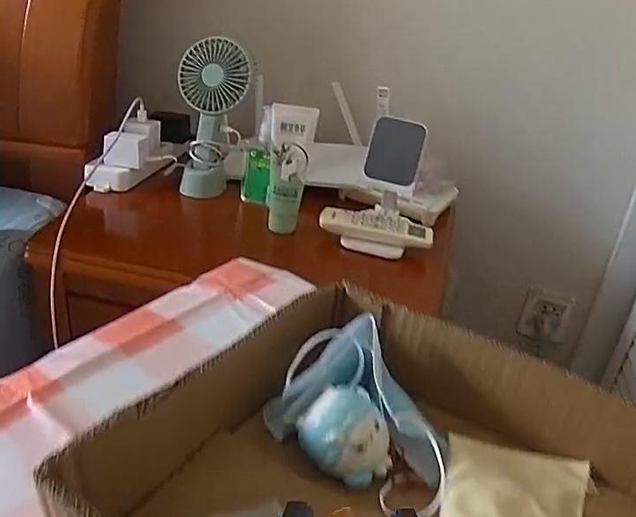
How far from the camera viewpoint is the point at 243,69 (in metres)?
0.822

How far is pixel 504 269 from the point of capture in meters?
1.053

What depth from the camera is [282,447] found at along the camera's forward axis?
37.0cm

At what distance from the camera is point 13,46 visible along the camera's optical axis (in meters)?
0.840

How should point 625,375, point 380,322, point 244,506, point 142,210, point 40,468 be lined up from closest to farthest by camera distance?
1. point 40,468
2. point 244,506
3. point 380,322
4. point 142,210
5. point 625,375

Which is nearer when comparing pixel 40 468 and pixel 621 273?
pixel 40 468

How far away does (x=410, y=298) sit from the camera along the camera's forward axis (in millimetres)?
698

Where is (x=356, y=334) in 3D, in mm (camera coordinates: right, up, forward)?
(23, -46, 393)

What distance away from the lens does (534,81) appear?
3.009 feet

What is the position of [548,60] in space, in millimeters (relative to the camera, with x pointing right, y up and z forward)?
(333, 303, 898)

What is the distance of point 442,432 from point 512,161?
0.667 metres

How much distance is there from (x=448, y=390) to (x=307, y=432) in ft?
0.390

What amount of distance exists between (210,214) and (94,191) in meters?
0.173

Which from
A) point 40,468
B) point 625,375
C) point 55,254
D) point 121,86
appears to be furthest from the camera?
point 121,86

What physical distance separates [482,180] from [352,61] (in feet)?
0.889

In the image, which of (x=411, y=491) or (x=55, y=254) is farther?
(x=55, y=254)

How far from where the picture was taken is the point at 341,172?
2.955ft

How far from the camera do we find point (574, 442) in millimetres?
378

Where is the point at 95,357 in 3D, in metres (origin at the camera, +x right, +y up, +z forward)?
(-0.162, -0.067, 0.450)

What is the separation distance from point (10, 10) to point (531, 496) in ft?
2.958

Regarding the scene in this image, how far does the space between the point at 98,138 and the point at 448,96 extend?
515mm

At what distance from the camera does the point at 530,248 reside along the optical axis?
3.371 ft

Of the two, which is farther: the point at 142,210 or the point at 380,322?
the point at 142,210
